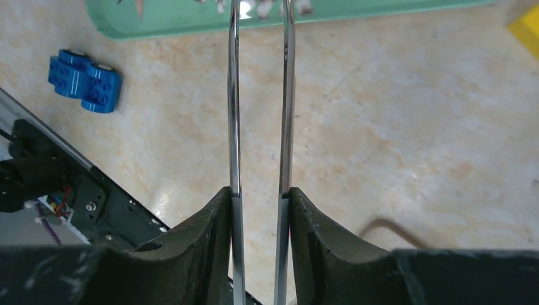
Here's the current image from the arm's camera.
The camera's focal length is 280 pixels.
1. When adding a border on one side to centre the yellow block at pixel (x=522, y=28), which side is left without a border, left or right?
left
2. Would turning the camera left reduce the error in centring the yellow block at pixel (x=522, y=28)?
no
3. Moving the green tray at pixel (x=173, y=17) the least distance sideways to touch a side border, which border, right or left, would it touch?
left
